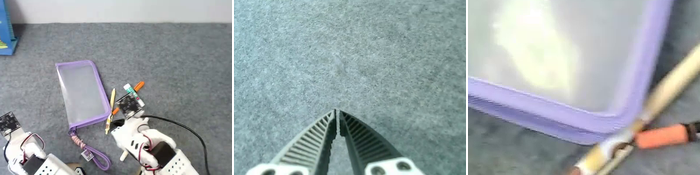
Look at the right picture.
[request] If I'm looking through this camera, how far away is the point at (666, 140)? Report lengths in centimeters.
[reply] Around 21.8 centimeters.
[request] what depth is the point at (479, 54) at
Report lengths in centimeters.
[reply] Around 26.3 centimeters.
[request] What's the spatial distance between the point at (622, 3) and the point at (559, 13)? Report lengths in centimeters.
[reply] Around 4.3 centimeters.
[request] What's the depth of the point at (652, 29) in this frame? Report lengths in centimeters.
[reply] Around 23.2 centimeters.
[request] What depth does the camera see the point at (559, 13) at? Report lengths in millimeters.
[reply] Around 273 millimeters.
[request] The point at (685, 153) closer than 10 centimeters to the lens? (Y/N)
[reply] N.
